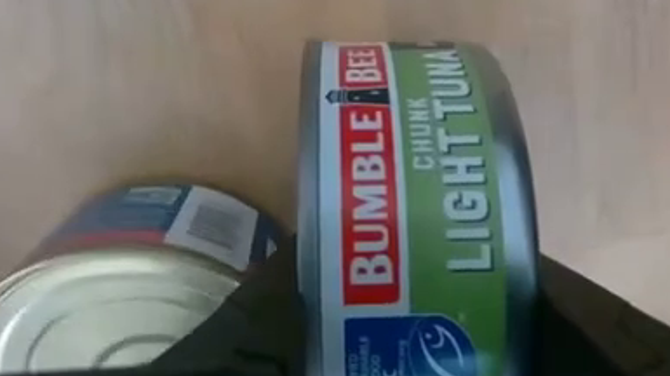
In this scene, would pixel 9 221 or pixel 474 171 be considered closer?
pixel 474 171

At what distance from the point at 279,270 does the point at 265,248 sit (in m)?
0.060

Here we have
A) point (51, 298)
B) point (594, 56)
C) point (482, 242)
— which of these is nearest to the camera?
point (482, 242)

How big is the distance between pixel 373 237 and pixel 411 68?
3.2 cm

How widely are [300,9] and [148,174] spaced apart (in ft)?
0.206

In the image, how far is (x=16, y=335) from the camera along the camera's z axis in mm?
128

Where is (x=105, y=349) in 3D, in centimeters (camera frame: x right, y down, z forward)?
(-5.2, 3.6, 13.1)

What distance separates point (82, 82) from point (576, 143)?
13.7cm

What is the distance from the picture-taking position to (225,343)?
6.5 centimetres

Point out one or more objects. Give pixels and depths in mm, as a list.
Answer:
- green-labelled tuna can (411,256): 74 mm

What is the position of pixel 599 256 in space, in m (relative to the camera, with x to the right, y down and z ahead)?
(0.086, 0.022, 0.179)

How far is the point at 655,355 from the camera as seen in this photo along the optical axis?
62 mm

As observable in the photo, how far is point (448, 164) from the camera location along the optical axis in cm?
7.9

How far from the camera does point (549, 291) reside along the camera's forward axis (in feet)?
0.259

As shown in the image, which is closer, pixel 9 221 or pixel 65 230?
pixel 65 230

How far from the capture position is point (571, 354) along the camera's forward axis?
68 mm

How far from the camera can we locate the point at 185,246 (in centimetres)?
12.8

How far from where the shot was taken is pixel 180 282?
12.8 centimetres
